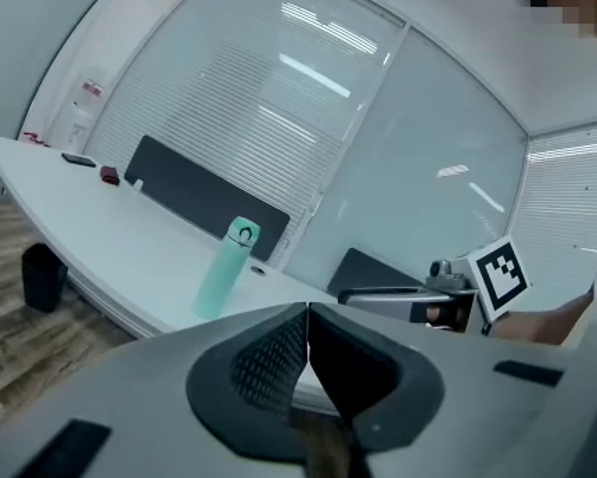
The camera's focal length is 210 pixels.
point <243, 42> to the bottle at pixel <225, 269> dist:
1.118 m
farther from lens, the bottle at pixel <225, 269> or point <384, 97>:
point <384, 97>
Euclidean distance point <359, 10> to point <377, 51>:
0.333 m
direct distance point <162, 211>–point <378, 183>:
1.010 m
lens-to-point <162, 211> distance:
0.830 m
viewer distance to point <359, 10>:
0.762 m
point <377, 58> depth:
0.834 m
